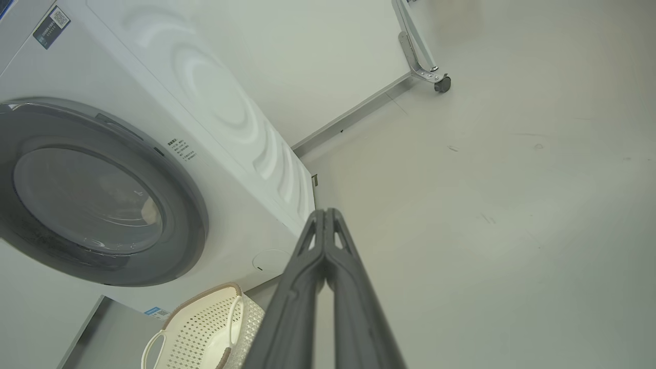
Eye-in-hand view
Q1. What's the extra depth of the surface at x=219, y=273 beyond the surface at x=172, y=65? Reply in plain English.
A1. Just about 0.207 m.

Q2. Does the surface at x=413, y=131 or the surface at x=240, y=265 sit farther from the camera? Reply in plain English.
A2. Farther: the surface at x=413, y=131

Q3. How far off is the surface at x=567, y=120 from whoever took this picture? Reply in plain English.
A3. Around 0.616 m.

Q4. What distance is the surface at x=575, y=73 from the camera at? Reply in plain English.
A4. That's 0.703 m.

Q5. How far into the scene is the surface at x=164, y=140, counting from the camera? Reply in plain English.
A5. About 0.467 m from the camera.

Q6. How distant is the surface at x=219, y=273 from the surface at x=567, y=120? Reply in plain English.
A6. It comes to 1.017 m.

Q7. What's the length of the vector from the surface at x=575, y=73 to the surface at x=172, y=65? Reply in plain English.
A7. Looks like 1.074 m.

